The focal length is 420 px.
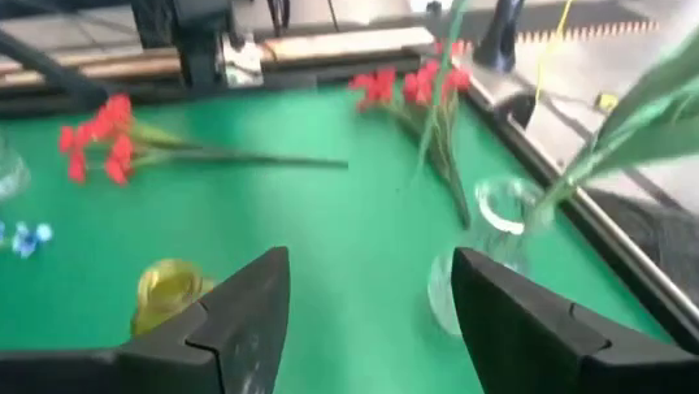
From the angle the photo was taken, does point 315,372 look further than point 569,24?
No

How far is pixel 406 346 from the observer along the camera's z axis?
1.129 ft

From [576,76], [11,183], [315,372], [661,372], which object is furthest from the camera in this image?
[576,76]

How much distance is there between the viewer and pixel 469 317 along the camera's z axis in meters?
0.095

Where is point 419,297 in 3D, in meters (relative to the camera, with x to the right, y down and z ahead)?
(0.062, 0.090, 0.379)

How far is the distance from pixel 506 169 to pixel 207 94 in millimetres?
410

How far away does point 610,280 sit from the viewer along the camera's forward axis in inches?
15.89

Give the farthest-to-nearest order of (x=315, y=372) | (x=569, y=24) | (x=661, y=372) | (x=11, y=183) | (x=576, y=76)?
1. (x=569, y=24)
2. (x=576, y=76)
3. (x=11, y=183)
4. (x=315, y=372)
5. (x=661, y=372)

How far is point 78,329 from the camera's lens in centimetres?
33.4

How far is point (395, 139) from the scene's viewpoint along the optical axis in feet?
1.788

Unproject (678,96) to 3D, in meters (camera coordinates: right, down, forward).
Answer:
(0.139, -0.042, 0.180)

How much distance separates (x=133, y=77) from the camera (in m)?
0.592

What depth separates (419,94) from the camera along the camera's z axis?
56.4 centimetres

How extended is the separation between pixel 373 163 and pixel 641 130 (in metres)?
0.327

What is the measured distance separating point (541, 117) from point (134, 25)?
1.911 metres

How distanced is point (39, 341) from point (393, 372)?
28.3 cm

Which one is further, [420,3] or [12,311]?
[420,3]

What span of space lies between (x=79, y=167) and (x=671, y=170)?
2.243 meters

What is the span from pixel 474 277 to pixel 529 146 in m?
0.482

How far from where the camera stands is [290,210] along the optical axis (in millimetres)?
445

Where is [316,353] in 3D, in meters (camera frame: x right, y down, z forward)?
(-0.027, 0.125, 0.336)

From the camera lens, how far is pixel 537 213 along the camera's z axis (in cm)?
27.0

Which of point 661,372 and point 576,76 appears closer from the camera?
point 661,372
